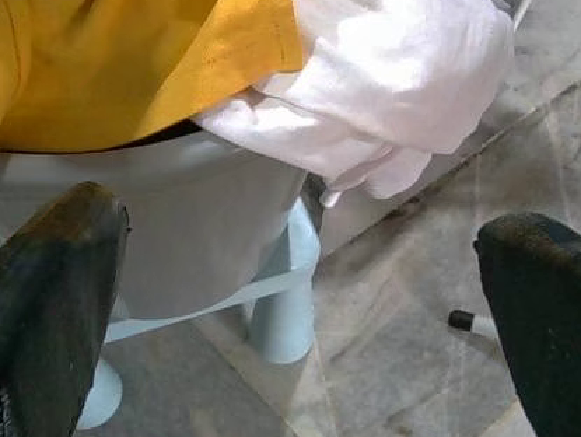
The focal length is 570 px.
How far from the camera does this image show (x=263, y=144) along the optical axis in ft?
0.688

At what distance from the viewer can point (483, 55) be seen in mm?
255

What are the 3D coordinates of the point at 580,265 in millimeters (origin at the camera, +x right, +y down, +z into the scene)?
(38, 6, 78)

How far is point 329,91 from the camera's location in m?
0.218

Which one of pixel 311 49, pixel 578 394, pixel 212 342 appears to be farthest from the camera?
pixel 212 342

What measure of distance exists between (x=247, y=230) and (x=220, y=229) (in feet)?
0.104

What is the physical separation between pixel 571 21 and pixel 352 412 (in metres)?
0.873

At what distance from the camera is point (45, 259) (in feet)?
0.229

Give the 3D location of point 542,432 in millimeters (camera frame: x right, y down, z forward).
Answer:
(37, 31, 87)

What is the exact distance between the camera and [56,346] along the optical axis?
0.070m

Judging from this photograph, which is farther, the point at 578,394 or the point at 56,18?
the point at 56,18

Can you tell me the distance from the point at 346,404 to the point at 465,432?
16.0 cm

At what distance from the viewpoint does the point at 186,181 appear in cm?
21.1

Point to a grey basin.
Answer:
(188, 217)

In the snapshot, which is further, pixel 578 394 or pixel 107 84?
pixel 107 84

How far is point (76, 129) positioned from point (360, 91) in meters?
0.109

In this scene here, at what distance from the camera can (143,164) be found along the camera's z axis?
202mm

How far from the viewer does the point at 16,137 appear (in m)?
0.204
